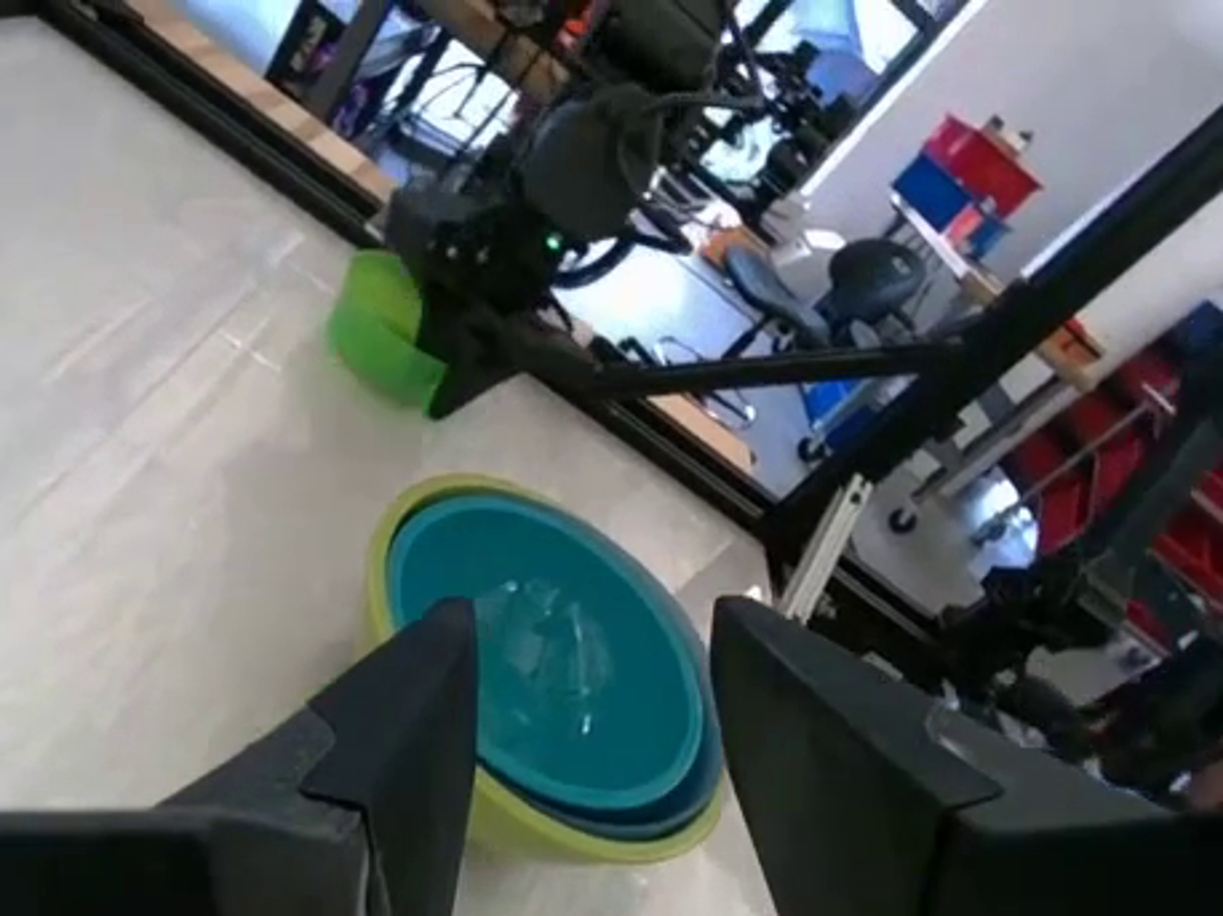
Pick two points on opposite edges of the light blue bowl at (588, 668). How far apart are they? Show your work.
Physical span ≈ 15.7 cm
Edge pixels: (461, 496), (653, 804)
Span in the image = √((653 − 461)² + (804 − 496)²) = 363 px
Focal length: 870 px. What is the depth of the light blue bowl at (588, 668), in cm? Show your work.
Distance from the camera = focal length × physical span ÷ span in the image = 870 × 15.7 ÷ 363 = 37.6 cm
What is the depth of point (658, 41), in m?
0.43
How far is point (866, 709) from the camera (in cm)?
7.3
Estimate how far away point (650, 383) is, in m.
0.69
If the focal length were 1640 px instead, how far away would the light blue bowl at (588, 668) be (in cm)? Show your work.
Distance from the camera = focal length × physical span ÷ span in the image = 1640 × 15.7 ÷ 363 = 70.9 cm
